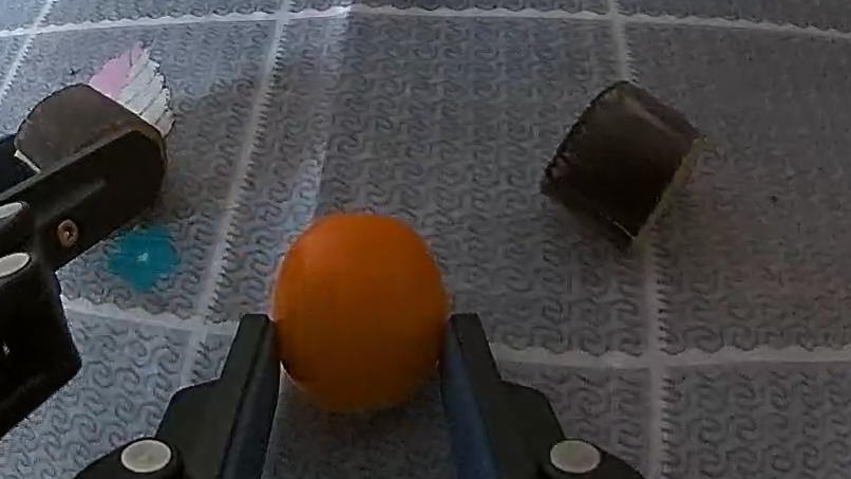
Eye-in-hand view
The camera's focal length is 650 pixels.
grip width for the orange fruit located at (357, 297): 3cm
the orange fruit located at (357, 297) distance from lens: 12cm
